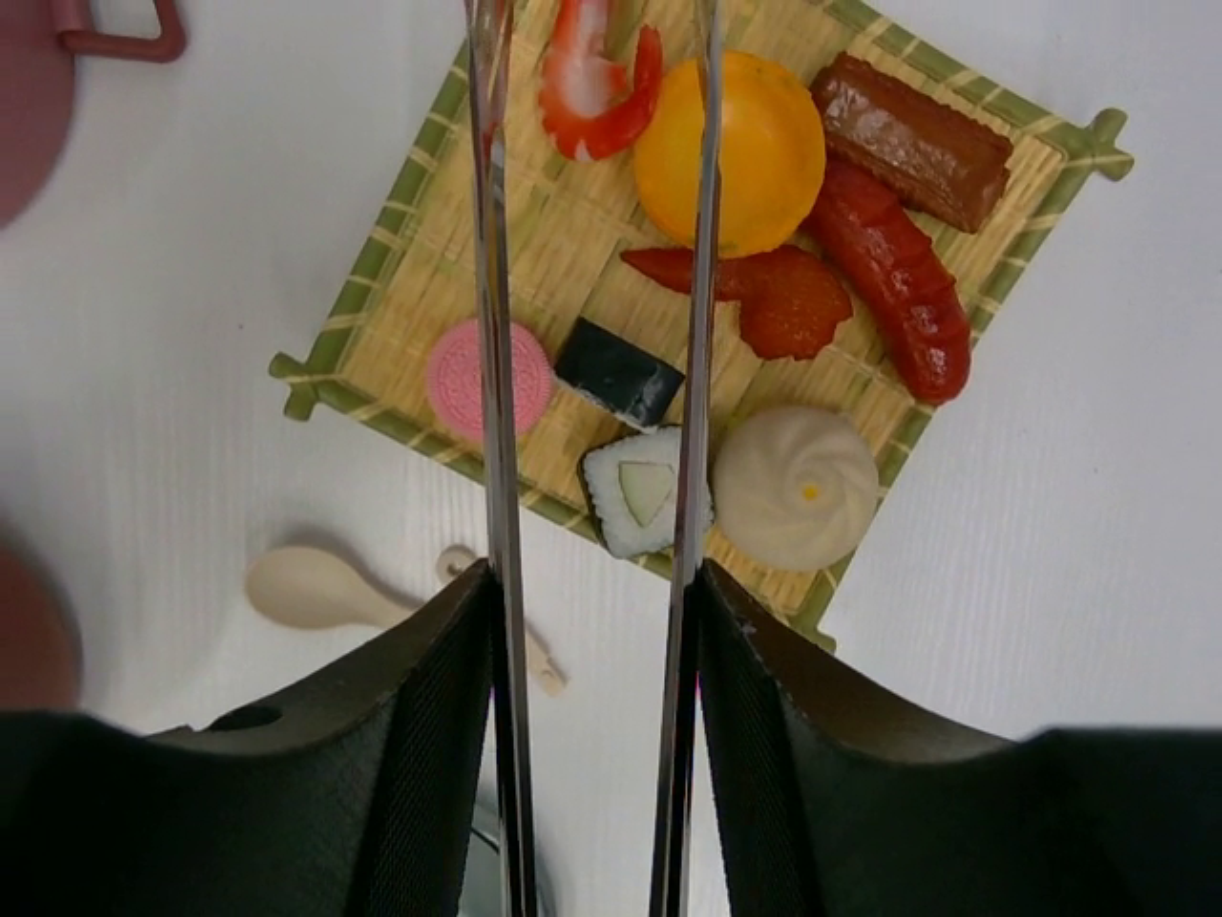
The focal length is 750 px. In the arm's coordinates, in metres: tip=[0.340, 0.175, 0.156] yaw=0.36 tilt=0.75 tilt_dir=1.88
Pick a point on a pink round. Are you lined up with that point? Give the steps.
Pink round: at (455, 386)
Where the gripper would land, going straight down: (581, 483)
Error right in the image ~ -0.044 m
Error up in the image ~ 0.033 m
Image right, in the arm's axes = (cos(yaw), sin(yaw)) = (cos(0.36), sin(0.36)) = (0.936, 0.352)
Image up, in the arm's axes = (-sin(yaw), cos(yaw)) = (-0.352, 0.936)
Move = error right * image right + error up * image up = -0.044 * (0.936, 0.352) + 0.033 * (-0.352, 0.936) = (-0.053, 0.015) m
New position = tip + move = (0.340, 0.175) + (-0.053, 0.015) = (0.287, 0.190) m
Distance to move = sqrt((-0.053)**2 + 0.015**2) = 0.055 m
Lined up (within 0.02 m)? 0.055 >= 0.02, so no
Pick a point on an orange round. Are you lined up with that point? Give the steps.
Orange round: at (774, 157)
Where the gripper would land, going straight down: (581, 483)
Error right in the image ~ 0.062 m
Error up in the image ~ 0.107 m
Image right, in the arm's axes = (cos(yaw), sin(yaw)) = (cos(0.36), sin(0.36)) = (0.936, 0.352)
Image up, in the arm's axes = (-sin(yaw), cos(yaw)) = (-0.352, 0.936)
Move = error right * image right + error up * image up = 0.062 * (0.936, 0.352) + 0.107 * (-0.352, 0.936) = (0.020, 0.122) m
New position = tip + move = (0.340, 0.175) + (0.020, 0.122) = (0.360, 0.297) m
Distance to move = sqrt(0.020**2 + 0.122**2) = 0.124 m
Lined up (within 0.02 m)? 0.124 >= 0.02, so no
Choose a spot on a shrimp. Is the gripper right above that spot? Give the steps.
Shrimp: at (587, 125)
Where the gripper would land, going straight down: (581, 483)
Error right in the image ~ 0.002 m
Error up in the image ~ 0.118 m
Image right, in the arm's axes = (cos(yaw), sin(yaw)) = (cos(0.36), sin(0.36)) = (0.936, 0.352)
Image up, in the arm's axes = (-sin(yaw), cos(yaw)) = (-0.352, 0.936)
Move = error right * image right + error up * image up = 0.002 * (0.936, 0.352) + 0.118 * (-0.352, 0.936) = (-0.040, 0.111) m
New position = tip + move = (0.340, 0.175) + (-0.040, 0.111) = (0.300, 0.286) m
Distance to move = sqrt((-0.040)**2 + 0.111**2) = 0.118 m
Lined up (within 0.02 m)? 0.118 >= 0.02, so no
